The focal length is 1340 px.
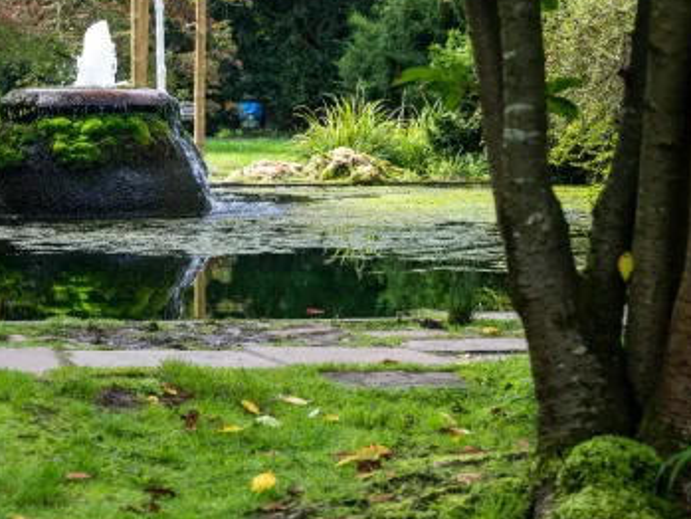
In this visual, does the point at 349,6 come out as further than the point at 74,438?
Yes

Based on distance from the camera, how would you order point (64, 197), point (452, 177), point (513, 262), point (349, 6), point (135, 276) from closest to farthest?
point (513, 262), point (135, 276), point (64, 197), point (452, 177), point (349, 6)

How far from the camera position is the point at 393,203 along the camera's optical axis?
45.7 ft

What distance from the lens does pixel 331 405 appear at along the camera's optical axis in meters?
4.16

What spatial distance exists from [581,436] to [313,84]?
27.9m

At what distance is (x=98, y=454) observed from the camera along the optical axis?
3576 mm

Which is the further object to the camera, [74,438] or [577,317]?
[74,438]

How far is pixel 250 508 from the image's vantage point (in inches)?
129

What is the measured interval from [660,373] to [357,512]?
0.78 meters

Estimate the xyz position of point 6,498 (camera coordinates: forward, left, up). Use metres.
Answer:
(3.19, 0.81, -0.57)

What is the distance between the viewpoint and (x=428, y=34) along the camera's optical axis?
2516 centimetres

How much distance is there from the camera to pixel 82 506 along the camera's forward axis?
3190mm

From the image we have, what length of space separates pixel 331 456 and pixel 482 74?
1208 millimetres

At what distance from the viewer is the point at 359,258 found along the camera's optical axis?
912 centimetres

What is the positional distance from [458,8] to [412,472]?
21.1 meters

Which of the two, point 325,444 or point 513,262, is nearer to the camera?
point 513,262

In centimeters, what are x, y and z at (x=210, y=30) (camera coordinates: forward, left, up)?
(2475, 250, 425)

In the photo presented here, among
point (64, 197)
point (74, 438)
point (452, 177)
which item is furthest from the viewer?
point (452, 177)

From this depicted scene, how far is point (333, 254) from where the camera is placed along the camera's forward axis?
9.29 m

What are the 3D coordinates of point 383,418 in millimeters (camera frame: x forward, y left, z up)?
(4010, -110, -472)

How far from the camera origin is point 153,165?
12225mm

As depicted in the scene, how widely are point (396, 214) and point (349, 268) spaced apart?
384 cm

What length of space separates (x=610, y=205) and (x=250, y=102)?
29990 mm
